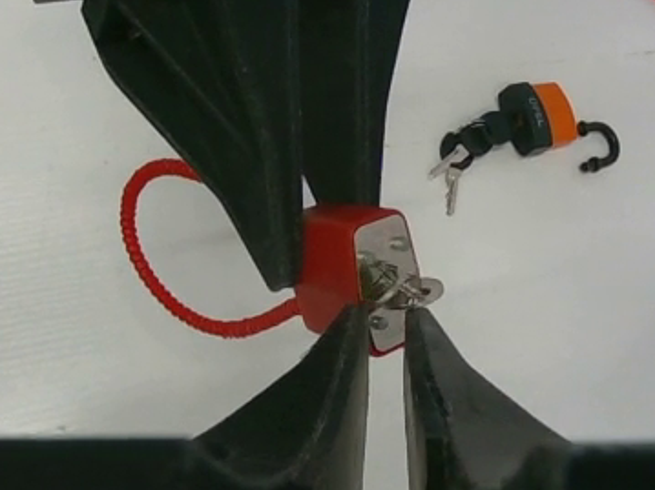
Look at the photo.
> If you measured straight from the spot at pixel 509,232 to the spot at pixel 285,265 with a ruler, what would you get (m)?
0.287
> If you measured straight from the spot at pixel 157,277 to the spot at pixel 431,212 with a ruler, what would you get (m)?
0.162
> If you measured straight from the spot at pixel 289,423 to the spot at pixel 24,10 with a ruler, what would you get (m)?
0.372
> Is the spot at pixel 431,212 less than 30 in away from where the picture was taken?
Yes
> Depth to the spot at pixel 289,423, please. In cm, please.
8.6
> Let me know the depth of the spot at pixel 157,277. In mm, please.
369
